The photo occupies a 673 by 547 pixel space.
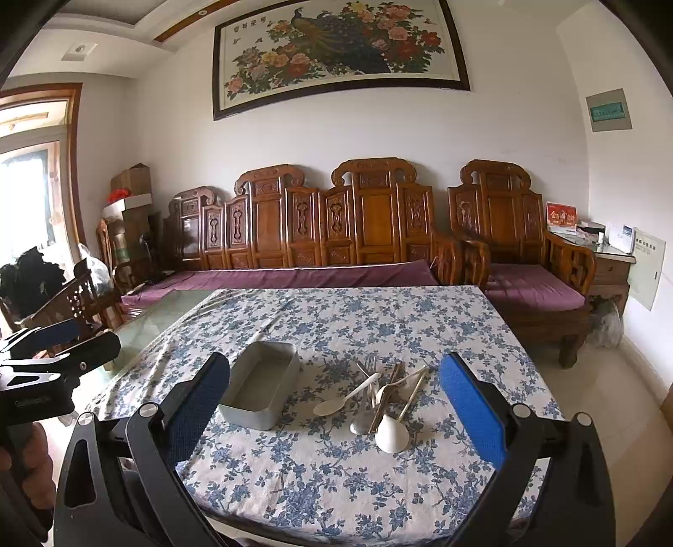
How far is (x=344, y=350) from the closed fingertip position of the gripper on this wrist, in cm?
50.3

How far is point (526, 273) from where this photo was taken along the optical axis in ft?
3.800

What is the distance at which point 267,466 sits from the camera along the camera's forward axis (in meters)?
0.329

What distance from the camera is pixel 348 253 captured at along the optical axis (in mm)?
1584

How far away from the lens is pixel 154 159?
1716 millimetres

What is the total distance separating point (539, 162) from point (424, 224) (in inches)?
39.97

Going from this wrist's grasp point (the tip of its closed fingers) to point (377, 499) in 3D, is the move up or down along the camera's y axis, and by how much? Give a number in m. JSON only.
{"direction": "down", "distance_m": 0.263}

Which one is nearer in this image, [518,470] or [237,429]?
[518,470]

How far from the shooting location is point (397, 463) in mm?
320

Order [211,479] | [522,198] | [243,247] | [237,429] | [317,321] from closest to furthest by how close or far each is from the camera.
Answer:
1. [211,479]
2. [237,429]
3. [317,321]
4. [522,198]
5. [243,247]

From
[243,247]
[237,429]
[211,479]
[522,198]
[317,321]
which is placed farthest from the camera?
[243,247]

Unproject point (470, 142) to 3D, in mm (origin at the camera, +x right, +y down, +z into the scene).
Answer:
(858, -898, 1300)

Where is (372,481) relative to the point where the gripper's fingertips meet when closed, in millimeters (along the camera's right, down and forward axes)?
(53, 251, 166)

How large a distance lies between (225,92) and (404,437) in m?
2.199

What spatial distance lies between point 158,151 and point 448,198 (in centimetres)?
237.6

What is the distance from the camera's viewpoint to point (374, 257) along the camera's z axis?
1.556 meters

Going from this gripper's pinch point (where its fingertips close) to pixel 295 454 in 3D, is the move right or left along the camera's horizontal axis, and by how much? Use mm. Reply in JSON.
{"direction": "left", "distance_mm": 65}

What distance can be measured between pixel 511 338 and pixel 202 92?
7.994 ft

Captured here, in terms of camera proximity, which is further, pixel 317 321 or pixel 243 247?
pixel 243 247

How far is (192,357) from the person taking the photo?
0.611 metres

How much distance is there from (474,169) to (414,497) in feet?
5.420

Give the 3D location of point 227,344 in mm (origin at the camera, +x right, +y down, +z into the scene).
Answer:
(-300, 169, 670)

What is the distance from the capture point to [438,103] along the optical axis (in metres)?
1.251

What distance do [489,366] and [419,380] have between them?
0.173 m

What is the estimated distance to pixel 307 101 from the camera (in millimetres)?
1402

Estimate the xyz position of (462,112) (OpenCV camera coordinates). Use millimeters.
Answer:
(809, -1090, 1238)

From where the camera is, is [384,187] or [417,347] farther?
[384,187]
